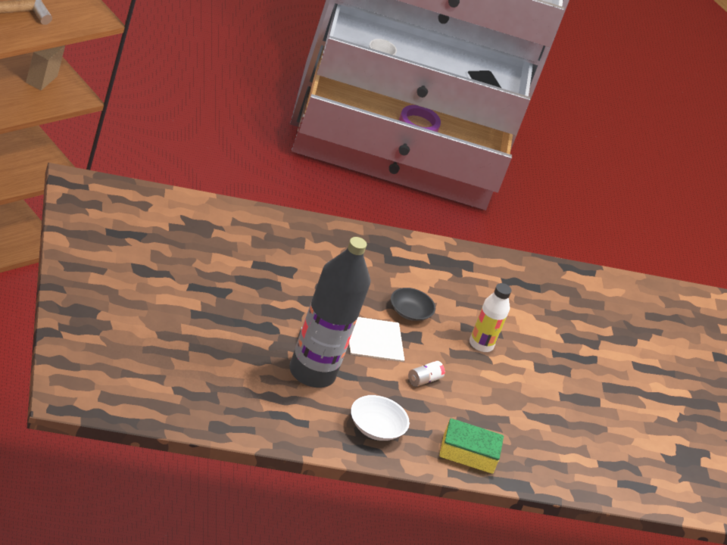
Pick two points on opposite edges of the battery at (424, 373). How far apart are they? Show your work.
Physical size ≈ 6.9 cm
Edges: (409, 379), (443, 368)
Apparent size = √((443 − 409)² + (379 − 368)²) = 36 px
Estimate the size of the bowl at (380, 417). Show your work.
Physical size ≈ 9.8 cm
Edges: (353, 417), (407, 417)
Apparent size = 407 − 353 = 54 px
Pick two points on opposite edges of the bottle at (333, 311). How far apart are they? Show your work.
Physical size ≈ 8.7 cm
Edges: (311, 303), (357, 320)
Apparent size = √((357 − 311)² + (320 − 303)²) = 49 px
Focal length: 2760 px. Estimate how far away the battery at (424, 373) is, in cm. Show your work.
Depth = focal length × physical size / apparent size = 2760 × 6.9 / 36 = 529.0 cm
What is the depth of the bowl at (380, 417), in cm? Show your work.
Depth = focal length × physical size / apparent size = 2760 × 9.8 / 54 = 500.9 cm
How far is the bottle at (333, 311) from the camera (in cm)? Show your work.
Depth = focal length × physical size / apparent size = 2760 × 8.7 / 49 = 490.0 cm
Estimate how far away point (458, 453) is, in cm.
489.7
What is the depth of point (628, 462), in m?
5.04
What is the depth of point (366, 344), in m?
5.08
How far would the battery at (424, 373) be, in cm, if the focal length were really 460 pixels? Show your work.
Depth = focal length × physical size / apparent size = 460 × 6.9 / 36 = 88.2 cm
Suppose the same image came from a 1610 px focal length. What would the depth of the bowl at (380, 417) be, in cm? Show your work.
Depth = focal length × physical size / apparent size = 1610 × 9.8 / 54 = 292.2 cm
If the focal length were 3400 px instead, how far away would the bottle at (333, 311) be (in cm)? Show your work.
Depth = focal length × physical size / apparent size = 3400 × 8.7 / 49 = 603.7 cm
